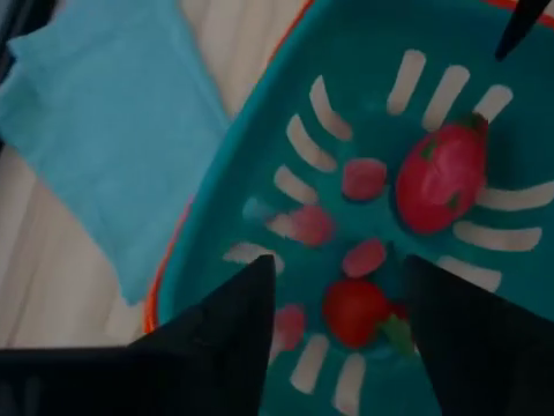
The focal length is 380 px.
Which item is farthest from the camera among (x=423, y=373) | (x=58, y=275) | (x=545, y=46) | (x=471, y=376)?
(x=58, y=275)

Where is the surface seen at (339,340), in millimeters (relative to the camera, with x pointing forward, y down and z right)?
(233, 84, 40)

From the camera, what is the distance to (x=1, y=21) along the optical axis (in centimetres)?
32.9

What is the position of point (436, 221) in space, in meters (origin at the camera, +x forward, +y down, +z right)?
(0.218, 0.008, 0.097)

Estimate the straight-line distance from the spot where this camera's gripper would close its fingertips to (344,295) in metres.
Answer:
0.129

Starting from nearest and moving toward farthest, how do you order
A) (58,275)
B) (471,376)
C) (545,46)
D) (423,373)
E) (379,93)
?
(471,376) → (545,46) → (423,373) → (379,93) → (58,275)

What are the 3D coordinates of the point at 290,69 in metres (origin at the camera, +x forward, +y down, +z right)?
(0.204, -0.075, 0.008)

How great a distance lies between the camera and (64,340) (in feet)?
0.899

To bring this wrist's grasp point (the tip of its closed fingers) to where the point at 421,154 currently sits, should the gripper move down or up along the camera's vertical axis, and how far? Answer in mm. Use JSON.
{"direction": "up", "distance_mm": 52}

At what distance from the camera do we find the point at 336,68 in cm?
22.3

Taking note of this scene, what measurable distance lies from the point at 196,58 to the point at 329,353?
232 millimetres

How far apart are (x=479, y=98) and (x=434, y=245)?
95mm

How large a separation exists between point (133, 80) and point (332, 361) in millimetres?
250

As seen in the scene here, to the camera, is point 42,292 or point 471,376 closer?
point 471,376

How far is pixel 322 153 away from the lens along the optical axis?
0.830 feet

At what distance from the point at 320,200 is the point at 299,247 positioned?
1.36 inches

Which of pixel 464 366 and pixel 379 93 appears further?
pixel 379 93

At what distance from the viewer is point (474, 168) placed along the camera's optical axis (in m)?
0.204

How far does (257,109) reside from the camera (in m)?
0.196

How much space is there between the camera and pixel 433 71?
0.222 m

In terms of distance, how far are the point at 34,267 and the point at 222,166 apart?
19.1 cm

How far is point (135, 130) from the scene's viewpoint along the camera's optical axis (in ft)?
0.945

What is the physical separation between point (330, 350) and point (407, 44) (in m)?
0.193

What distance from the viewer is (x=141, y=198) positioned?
27.9 centimetres

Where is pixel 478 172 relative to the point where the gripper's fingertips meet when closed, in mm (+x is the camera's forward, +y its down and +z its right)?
(96, -40, 96)

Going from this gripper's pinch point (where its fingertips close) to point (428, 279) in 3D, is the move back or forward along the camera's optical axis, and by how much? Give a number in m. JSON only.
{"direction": "back", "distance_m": 0.023}

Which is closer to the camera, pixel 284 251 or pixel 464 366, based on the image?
pixel 464 366
